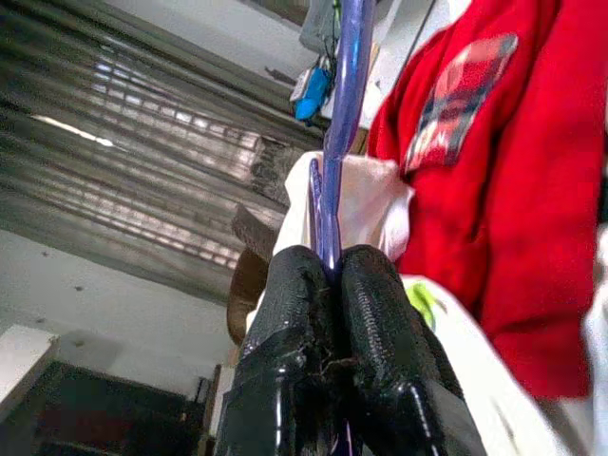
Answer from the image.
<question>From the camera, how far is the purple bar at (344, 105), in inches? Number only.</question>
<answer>3.2</answer>
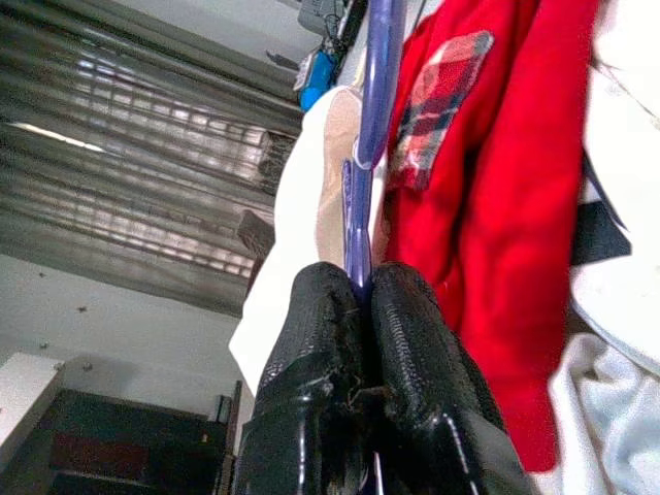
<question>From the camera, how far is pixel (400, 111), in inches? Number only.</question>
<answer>12.5</answer>
